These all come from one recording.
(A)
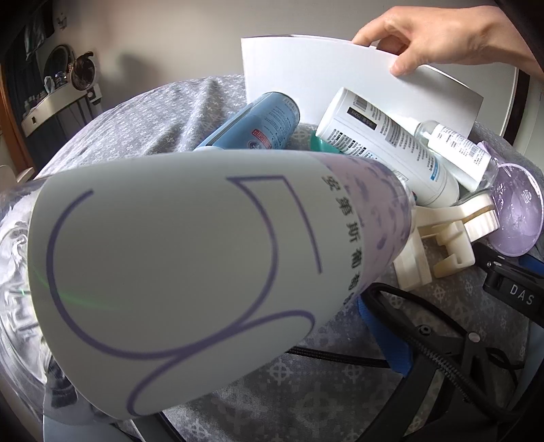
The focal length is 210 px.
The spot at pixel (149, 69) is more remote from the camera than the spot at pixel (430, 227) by 22 in.
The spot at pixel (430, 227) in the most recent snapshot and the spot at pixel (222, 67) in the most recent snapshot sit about 40 in from each other.
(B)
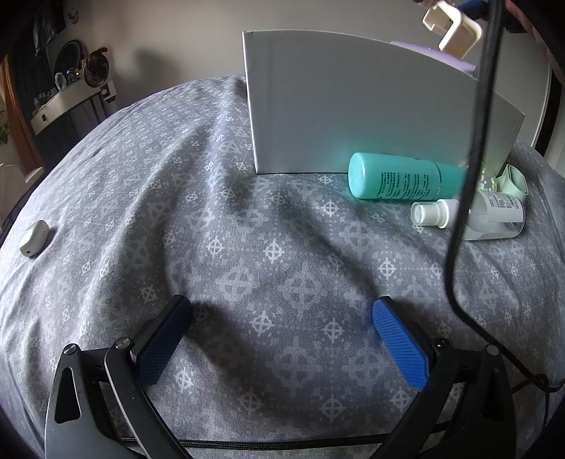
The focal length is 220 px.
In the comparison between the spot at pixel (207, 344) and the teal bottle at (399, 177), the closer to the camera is the spot at pixel (207, 344).
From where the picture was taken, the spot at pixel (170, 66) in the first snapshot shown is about 27 in away.
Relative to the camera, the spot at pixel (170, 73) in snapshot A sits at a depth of 28 in.
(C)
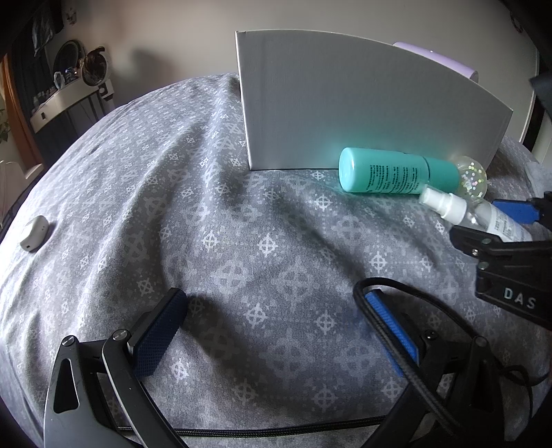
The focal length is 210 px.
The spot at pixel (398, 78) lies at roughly 4 in from the camera.
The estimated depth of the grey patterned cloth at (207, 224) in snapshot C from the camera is 6 in.
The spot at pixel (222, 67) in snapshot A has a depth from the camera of 29 in.
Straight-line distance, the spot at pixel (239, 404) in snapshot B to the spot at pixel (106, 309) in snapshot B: 4 in.
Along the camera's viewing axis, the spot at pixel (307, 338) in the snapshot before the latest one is 4 in out.
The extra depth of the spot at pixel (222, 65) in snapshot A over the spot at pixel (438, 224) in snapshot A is 24 in.
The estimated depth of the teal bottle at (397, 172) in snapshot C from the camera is 6 in.
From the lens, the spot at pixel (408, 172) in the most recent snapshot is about 6 in away.
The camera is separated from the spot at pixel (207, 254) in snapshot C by 5 in.
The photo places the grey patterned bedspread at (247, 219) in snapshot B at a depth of 6 in.
